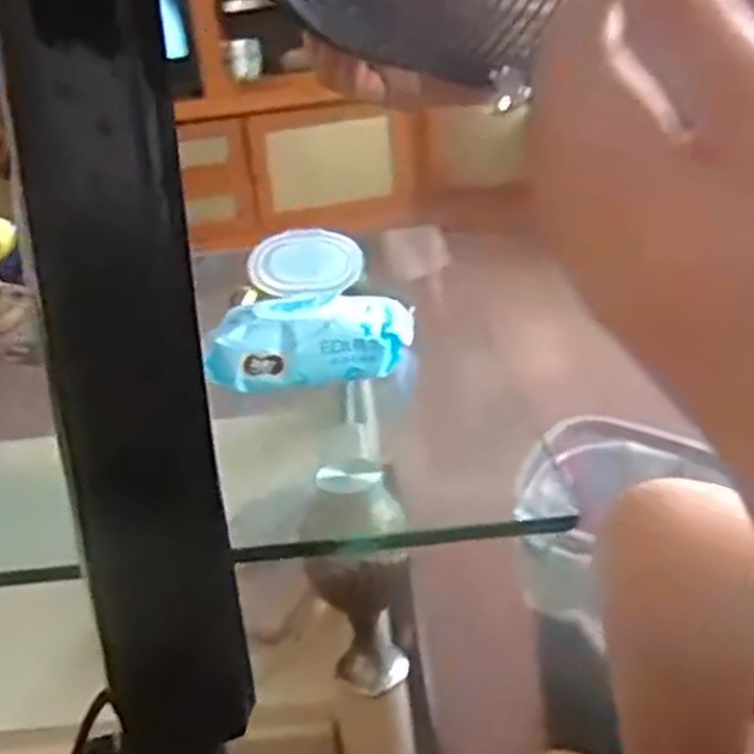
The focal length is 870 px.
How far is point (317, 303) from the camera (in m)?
0.750
